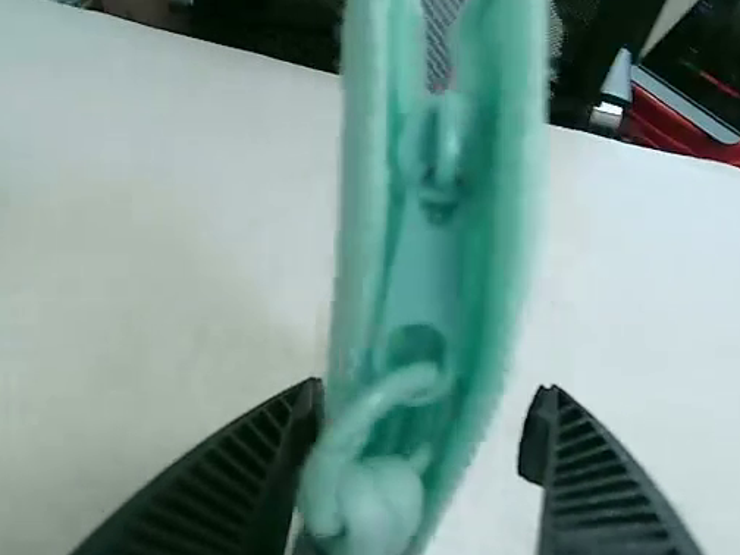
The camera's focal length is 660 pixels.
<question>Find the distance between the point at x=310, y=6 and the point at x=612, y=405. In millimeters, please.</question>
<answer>605 millimeters.</answer>
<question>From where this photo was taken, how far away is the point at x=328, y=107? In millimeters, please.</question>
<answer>488 millimeters.</answer>
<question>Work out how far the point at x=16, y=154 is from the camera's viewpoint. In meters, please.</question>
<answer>0.401 meters.</answer>
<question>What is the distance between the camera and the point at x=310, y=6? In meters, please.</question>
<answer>0.764 meters.</answer>
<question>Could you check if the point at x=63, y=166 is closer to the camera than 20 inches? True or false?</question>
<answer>True.</answer>
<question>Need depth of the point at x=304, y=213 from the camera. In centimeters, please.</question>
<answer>39.7 centimeters.</answer>
